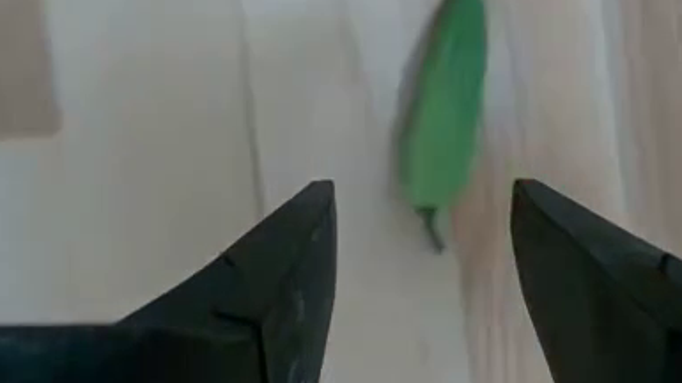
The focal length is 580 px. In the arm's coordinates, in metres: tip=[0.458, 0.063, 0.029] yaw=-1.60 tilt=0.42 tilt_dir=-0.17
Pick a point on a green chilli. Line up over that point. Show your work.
Green chilli: pixel (443, 107)
Where the gripper would land: (412, 198)
Error right in the image ≈ 0.007 m
Error up in the image ≈ 0.020 m
Image right, in the arm's axes = (cos(yaw), sin(yaw)) = (cos(-1.60), sin(-1.60)) = (-0.029, -1.000)
Image up, in the arm's axes = (-sin(yaw), cos(yaw)) = (1.000, -0.029)
Move = error right · image right + error up · image up = 0.007 · (-0.029, -1.000) + 0.020 · (1.000, -0.029) = (0.020, -0.008) m
New position = tip + move = (0.458, 0.063) + (0.020, -0.008) = (0.478, 0.055) m
Length of the move = √(0.020² + (-0.008)²) = 0.022 m
Already lined up (within 0.02 m)? 0.022 ≥ 0.02, so no
